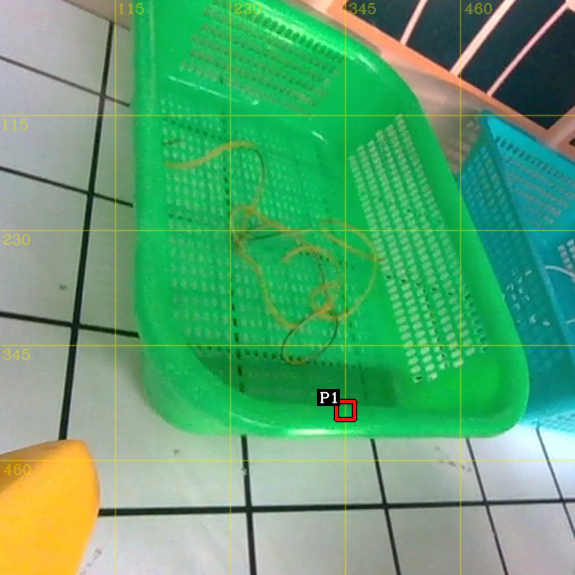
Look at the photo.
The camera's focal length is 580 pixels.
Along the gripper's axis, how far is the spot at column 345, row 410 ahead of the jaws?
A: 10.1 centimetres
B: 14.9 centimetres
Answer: B
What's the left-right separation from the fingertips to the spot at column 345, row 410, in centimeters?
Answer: Left by 1.5 centimetres
